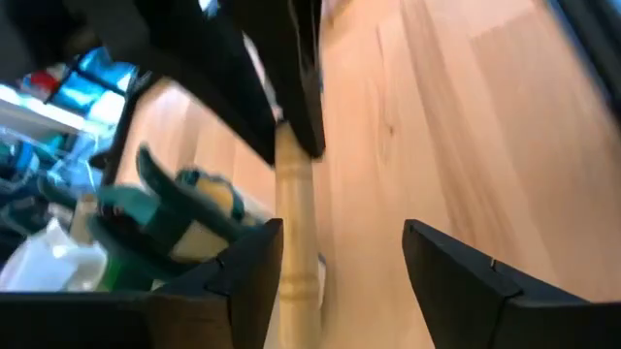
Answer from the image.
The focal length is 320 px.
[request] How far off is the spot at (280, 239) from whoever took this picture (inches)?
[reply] Roughly 3.9 inches from the viewpoint.
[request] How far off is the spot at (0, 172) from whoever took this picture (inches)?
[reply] Roughly 148.5 inches from the viewpoint.
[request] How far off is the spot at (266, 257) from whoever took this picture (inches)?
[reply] Roughly 3.2 inches from the viewpoint.
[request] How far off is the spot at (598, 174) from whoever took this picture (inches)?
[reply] Roughly 6.8 inches from the viewpoint.
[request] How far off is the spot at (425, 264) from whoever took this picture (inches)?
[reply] Roughly 3.5 inches from the viewpoint.
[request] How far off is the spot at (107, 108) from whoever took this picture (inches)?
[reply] Roughly 157.4 inches from the viewpoint.
